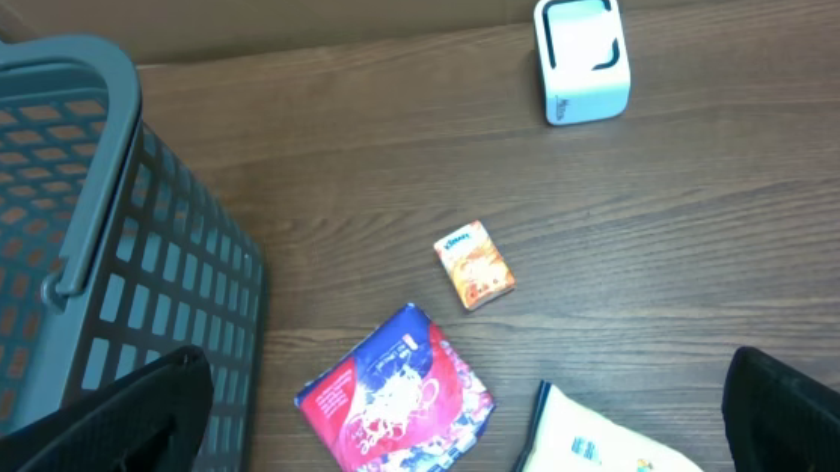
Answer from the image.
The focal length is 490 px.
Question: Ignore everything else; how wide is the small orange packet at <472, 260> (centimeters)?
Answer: I'd say 5.1 cm.

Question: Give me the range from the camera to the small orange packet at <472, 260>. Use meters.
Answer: Somewhere near 0.475 m.

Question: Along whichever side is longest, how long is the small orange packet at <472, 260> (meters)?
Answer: It's 0.076 m long.

